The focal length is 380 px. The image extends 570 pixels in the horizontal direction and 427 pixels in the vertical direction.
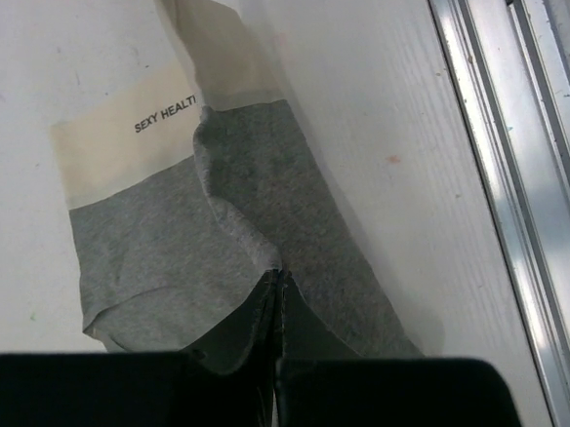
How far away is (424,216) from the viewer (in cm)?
24.2

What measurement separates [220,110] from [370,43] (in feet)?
0.376

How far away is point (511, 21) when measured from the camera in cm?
22.4

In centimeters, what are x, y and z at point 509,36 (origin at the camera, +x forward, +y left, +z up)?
(22.4, -13.8, 10.9)

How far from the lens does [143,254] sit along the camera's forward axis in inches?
11.81

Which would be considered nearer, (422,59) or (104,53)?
(422,59)

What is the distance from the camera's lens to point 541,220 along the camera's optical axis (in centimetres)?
22.0

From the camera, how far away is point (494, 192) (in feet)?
0.749

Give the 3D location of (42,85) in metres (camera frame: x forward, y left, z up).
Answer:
(0.329, 0.206, 0.109)

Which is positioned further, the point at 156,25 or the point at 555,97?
the point at 156,25

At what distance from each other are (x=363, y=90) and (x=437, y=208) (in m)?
0.092

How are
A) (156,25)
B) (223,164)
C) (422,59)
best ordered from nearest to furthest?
(223,164) → (422,59) → (156,25)

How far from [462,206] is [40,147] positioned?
33.8 cm

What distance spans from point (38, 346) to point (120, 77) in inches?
9.38

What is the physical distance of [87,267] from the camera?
1.029 ft

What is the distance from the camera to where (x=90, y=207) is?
0.313 meters

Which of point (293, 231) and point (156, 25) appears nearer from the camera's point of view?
point (293, 231)

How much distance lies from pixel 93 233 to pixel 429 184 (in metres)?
0.260

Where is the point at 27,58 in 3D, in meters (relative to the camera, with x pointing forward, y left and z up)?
(0.333, 0.220, 0.134)

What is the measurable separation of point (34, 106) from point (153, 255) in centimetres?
17.1

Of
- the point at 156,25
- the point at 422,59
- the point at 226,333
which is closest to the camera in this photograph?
the point at 226,333

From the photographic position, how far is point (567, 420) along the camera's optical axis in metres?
0.218

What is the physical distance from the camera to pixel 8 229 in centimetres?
34.1
